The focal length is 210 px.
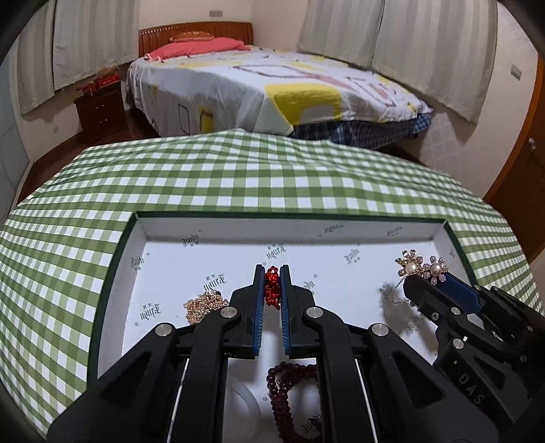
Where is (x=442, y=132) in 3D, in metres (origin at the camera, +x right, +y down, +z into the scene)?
(1.217, -0.632, 1.037)

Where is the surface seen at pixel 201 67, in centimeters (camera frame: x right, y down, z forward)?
(-20.9, -44.3, 46.8)

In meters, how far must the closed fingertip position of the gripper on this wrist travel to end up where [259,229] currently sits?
0.052

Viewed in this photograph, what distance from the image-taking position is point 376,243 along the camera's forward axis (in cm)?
19.5

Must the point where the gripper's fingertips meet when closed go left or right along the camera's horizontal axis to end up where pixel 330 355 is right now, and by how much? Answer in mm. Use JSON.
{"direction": "right", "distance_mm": 19}

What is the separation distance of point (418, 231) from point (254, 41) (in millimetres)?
2785

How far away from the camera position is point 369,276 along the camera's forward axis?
17.0 centimetres

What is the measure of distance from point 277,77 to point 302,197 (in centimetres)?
36.6

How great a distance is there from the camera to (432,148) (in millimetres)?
1165

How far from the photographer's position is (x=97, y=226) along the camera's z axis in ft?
0.576

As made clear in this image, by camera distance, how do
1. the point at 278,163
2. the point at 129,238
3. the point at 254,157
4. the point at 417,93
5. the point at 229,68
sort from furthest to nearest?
the point at 417,93 → the point at 229,68 → the point at 254,157 → the point at 278,163 → the point at 129,238

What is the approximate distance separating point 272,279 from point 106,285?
0.119 m

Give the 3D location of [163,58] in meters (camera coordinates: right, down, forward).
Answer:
(-0.874, -1.291, 1.128)

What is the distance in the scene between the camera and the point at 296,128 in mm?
398

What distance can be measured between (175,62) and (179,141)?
0.972m

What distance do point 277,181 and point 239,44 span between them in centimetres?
205.1

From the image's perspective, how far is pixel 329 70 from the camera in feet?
2.506

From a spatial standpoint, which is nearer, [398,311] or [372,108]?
[398,311]

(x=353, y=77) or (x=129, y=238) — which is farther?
(x=353, y=77)

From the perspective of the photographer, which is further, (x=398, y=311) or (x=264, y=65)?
(x=264, y=65)

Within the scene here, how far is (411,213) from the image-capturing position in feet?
0.775

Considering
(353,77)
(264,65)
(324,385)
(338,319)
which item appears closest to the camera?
(324,385)

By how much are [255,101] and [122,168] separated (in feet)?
0.842

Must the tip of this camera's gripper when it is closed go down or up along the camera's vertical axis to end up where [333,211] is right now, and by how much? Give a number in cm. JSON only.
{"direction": "up", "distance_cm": 4.4}

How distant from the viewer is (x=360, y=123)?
0.546 m

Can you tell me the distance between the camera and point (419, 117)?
0.944 meters

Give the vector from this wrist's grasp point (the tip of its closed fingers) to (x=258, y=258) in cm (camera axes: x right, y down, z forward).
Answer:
(-1.2, -0.3, 4.4)
